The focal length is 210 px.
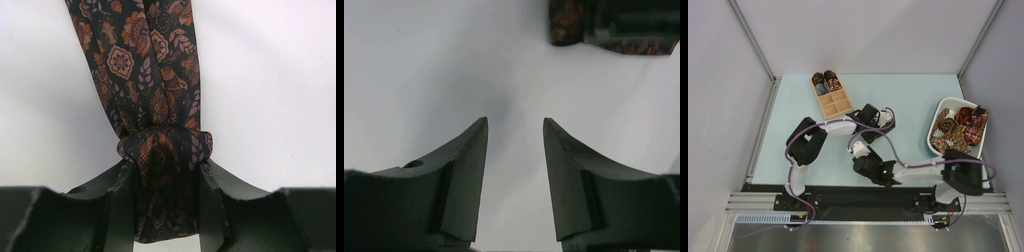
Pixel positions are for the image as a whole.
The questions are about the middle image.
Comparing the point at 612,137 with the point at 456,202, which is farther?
the point at 612,137

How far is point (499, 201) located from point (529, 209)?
0.113 ft

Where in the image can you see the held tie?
(567, 23)

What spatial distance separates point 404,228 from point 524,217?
186mm

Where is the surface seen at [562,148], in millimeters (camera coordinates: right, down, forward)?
(24, 10, 97)

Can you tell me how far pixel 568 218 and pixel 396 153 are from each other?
158mm

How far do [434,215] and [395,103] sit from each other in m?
0.151

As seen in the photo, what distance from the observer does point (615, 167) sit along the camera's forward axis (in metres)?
0.068

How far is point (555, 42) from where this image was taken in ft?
0.651

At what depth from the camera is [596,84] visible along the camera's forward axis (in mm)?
256

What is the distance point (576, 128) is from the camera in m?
0.245

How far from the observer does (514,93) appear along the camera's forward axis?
22.2 centimetres

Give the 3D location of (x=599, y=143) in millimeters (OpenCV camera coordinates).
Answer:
(108, 20, 254)

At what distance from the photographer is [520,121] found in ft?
0.731

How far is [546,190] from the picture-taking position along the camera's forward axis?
0.226m

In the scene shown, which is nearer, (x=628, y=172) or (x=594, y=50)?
(x=628, y=172)

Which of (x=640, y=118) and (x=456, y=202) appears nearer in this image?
(x=456, y=202)

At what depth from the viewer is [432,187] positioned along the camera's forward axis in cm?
6.2
